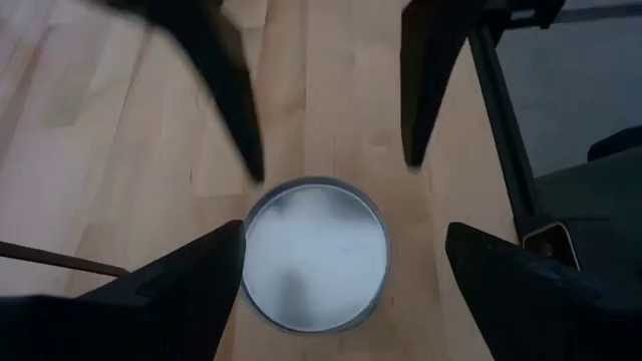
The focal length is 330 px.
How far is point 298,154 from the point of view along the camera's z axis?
0.275 m

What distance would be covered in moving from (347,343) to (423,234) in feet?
0.304

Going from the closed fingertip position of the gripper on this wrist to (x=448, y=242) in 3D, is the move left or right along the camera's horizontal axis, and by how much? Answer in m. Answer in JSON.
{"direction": "right", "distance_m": 0.031}

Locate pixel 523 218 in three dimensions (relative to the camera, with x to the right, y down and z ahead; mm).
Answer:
(143, 24, 230)

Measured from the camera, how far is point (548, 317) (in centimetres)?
6.6

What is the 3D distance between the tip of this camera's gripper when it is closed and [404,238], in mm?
139

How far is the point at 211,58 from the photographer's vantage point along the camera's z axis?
0.374 ft

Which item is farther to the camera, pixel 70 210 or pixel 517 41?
pixel 517 41

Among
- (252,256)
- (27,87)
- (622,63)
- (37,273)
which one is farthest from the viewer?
(622,63)

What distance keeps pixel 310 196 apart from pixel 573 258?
0.144 meters

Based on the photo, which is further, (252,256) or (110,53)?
(110,53)

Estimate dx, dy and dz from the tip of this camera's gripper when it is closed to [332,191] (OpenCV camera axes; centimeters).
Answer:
(-0.6, -1.6, 3.3)

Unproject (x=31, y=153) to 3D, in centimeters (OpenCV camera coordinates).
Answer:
(-28.3, -2.9, 31.2)

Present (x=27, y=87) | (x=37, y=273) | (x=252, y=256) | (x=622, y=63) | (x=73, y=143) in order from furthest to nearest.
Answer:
1. (x=622, y=63)
2. (x=27, y=87)
3. (x=73, y=143)
4. (x=37, y=273)
5. (x=252, y=256)

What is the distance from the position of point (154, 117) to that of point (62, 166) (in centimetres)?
9.5

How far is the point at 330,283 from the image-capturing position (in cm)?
13.3

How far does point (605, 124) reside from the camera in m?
1.162

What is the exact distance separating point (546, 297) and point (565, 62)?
63.90 inches

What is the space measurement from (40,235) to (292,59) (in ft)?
0.892

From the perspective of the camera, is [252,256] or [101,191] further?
[101,191]

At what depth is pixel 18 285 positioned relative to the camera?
25.8cm

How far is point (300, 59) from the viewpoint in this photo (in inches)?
12.48

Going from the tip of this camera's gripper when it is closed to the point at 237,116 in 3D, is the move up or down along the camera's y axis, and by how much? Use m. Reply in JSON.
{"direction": "up", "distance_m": 0.045}

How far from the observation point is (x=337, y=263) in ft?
0.441

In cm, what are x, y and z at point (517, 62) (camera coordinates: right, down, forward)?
(79.9, -50.0, 132.5)

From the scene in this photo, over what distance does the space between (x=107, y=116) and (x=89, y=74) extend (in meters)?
0.070

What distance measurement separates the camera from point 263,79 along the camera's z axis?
313 millimetres
